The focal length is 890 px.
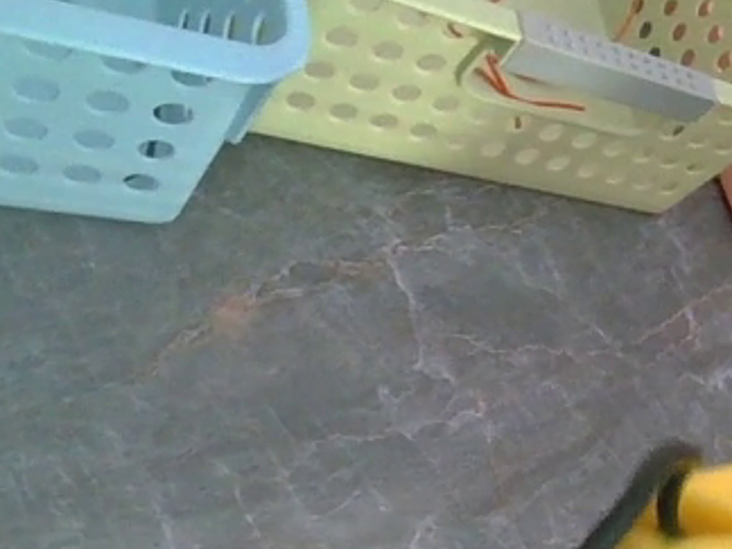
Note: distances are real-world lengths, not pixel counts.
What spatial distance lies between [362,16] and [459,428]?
125mm

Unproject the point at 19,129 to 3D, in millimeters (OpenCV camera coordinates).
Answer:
(-79, -33, 219)

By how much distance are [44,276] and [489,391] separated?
138 mm

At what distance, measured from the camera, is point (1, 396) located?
0.225 meters

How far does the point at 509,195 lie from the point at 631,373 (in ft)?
0.272

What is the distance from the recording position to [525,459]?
284 mm

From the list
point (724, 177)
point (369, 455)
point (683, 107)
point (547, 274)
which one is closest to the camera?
point (369, 455)

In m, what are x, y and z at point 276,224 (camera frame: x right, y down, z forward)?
(-0.027, -0.015, 0.288)

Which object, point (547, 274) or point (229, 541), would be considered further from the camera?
point (547, 274)

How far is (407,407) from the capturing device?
0.274m

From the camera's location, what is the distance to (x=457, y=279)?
12.21 inches

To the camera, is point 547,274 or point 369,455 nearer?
point 369,455

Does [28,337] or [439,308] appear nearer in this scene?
[28,337]

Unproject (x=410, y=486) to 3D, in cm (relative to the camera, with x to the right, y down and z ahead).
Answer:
(1.3, 6.3, 26.0)

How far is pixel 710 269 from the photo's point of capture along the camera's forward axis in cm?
38.0

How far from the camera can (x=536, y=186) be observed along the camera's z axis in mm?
345

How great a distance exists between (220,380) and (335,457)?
0.039 m

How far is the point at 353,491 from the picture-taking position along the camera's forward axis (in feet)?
0.827

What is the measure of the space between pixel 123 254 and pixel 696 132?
201 mm

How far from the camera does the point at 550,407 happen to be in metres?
0.300

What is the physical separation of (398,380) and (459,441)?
0.090 feet

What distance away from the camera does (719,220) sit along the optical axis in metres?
0.400

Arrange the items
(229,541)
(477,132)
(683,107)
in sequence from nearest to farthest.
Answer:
1. (229,541)
2. (683,107)
3. (477,132)
